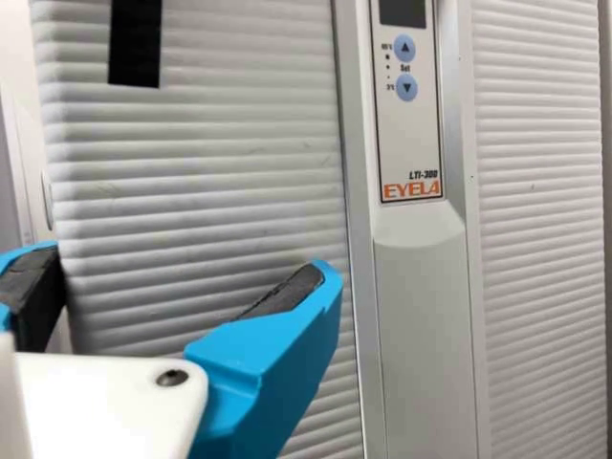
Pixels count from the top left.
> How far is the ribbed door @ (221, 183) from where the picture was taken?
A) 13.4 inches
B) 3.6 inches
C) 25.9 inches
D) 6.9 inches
D)
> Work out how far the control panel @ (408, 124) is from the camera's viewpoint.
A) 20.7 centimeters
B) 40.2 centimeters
A)
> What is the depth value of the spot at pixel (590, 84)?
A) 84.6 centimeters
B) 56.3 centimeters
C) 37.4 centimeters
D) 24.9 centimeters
D)
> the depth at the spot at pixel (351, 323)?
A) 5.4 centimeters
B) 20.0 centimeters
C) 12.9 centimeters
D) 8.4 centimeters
B)
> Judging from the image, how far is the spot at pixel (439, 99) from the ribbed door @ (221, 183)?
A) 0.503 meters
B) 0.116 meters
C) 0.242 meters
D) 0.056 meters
B)
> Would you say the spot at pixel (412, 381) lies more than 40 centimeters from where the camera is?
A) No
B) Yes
A)
